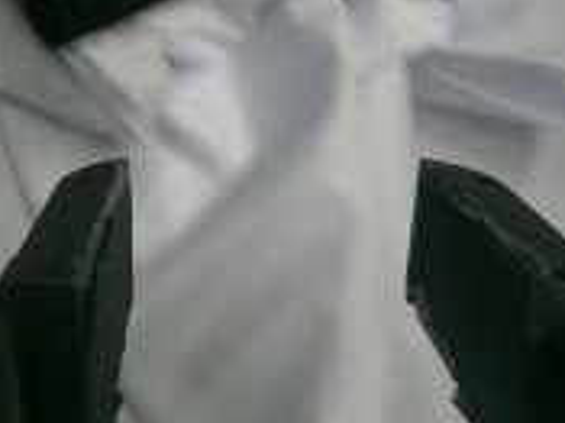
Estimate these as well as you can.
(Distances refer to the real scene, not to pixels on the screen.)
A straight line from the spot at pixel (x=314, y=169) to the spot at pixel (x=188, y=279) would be 5.2 centimetres long.
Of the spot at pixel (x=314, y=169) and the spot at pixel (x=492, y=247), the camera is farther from the spot at pixel (x=314, y=169).
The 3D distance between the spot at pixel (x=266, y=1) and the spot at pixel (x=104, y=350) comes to 13.7 centimetres.
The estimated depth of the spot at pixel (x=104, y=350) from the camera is 8.1 centimetres.
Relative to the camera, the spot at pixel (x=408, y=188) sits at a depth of 21.4 centimetres.
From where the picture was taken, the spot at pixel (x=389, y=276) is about 19.7 centimetres away.
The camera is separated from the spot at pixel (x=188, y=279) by 17.6 centimetres.
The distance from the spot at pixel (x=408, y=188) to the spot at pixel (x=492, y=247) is 13.1 centimetres.
